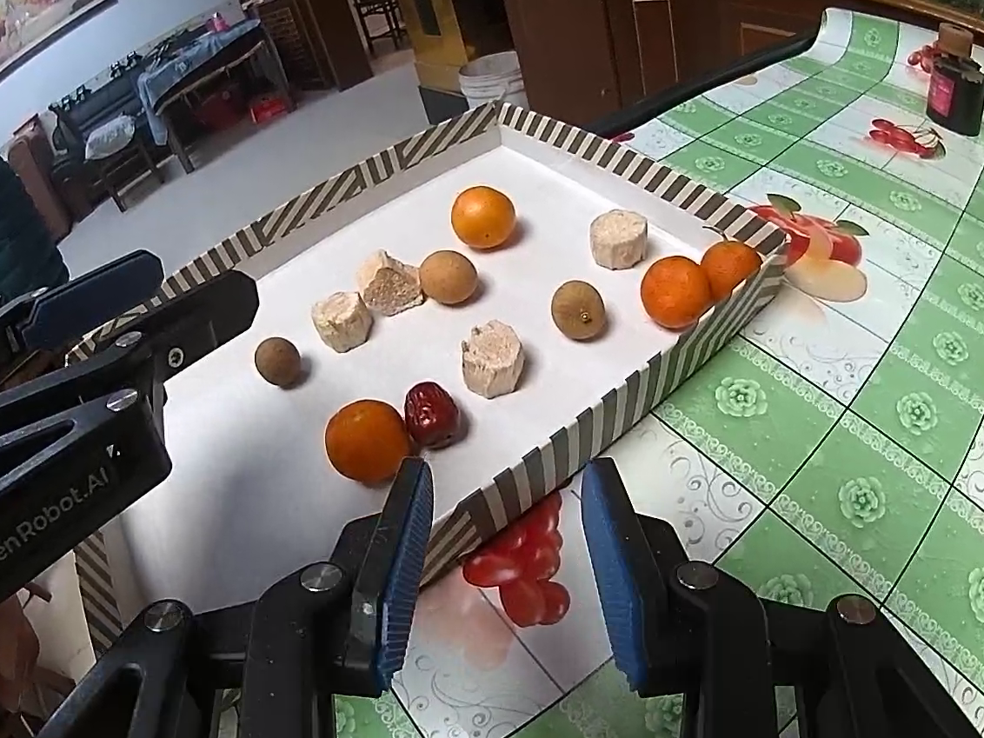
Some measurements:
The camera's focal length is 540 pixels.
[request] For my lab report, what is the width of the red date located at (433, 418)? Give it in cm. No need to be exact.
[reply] 2 centimeters
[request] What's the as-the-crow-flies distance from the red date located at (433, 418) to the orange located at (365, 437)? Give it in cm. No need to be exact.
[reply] 3 centimeters
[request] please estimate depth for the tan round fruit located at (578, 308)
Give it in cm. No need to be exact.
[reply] 23 centimeters
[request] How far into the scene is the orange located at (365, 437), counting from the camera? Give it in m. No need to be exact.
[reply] 0.19 meters
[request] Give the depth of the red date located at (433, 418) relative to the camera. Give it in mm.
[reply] 204 millimeters
